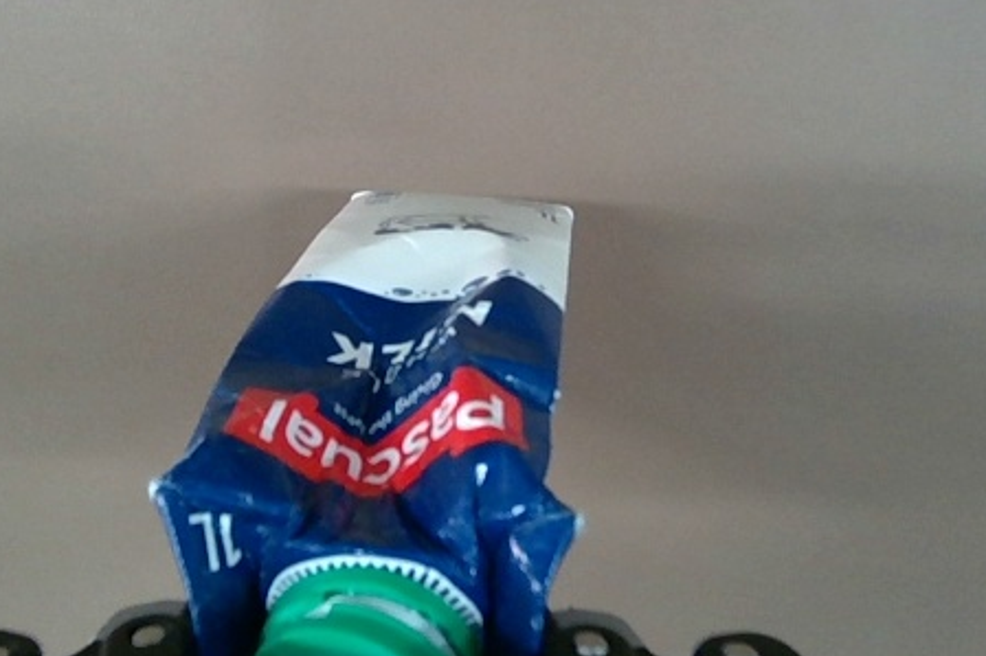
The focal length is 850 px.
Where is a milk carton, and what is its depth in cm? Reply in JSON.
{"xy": [385, 433], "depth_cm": 12.3}
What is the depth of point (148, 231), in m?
0.365
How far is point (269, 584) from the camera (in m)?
0.107
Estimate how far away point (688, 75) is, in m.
0.332
